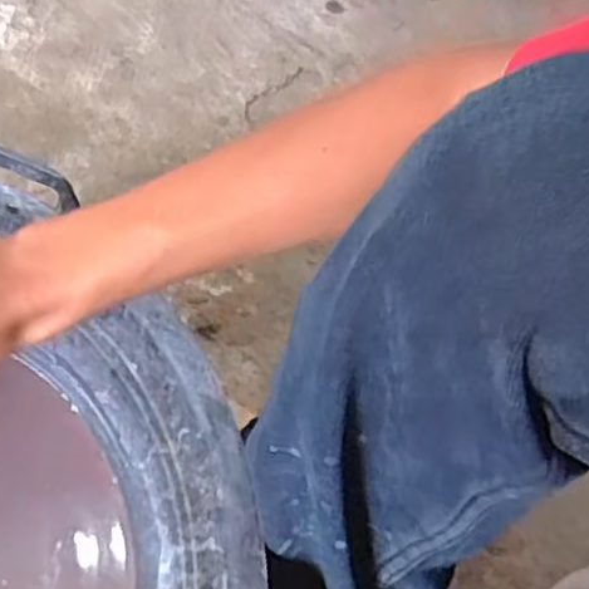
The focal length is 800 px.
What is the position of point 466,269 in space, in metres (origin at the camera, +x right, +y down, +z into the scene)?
(0.044, -0.008, 0.218)

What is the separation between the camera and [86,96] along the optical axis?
2.560ft

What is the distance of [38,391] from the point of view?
588 mm

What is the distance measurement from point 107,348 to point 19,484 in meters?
0.125

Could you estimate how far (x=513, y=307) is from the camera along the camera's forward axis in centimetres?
20.9

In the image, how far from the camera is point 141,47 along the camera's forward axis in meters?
0.818

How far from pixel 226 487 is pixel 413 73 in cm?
24.2

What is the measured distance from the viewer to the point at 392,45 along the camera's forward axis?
0.901 metres

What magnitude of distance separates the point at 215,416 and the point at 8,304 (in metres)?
0.144

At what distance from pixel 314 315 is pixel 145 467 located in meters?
0.267

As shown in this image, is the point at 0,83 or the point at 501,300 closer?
the point at 501,300

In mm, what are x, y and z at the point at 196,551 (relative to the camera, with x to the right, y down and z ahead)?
(-58, 143, 478)

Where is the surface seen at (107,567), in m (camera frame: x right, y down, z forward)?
(-0.127, 0.179, 0.557)

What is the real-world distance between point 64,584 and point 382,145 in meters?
0.363

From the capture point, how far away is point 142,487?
1.775 ft

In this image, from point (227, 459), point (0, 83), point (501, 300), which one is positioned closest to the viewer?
point (501, 300)

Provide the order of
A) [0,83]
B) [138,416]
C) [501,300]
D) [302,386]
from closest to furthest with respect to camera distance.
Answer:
[501,300], [302,386], [138,416], [0,83]

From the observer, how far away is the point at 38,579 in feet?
1.773

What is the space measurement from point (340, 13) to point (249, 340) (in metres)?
0.421

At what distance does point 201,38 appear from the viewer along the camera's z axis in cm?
84.1

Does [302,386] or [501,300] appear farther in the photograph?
[302,386]

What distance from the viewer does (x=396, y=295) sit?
0.823ft

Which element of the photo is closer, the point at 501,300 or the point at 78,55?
the point at 501,300
